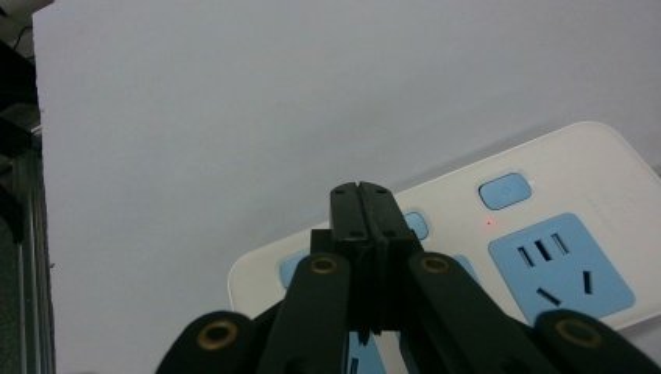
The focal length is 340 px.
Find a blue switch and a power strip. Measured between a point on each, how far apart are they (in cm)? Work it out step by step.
Blue switch: at (505, 190), depth ≈ 13.8 cm
Power strip: at (562, 203), depth ≈ 13.2 cm
Offset across the image ≈ 2.0 cm
Depth offset = 13.8 - 13.2 = 0.6 cm
Total distance = √(offset across the image² + depth offset²) = √(2.0² + 0.6²) = 2.1 cm
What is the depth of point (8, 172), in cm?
128.9
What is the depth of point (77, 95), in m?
0.254
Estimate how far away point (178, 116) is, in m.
0.226
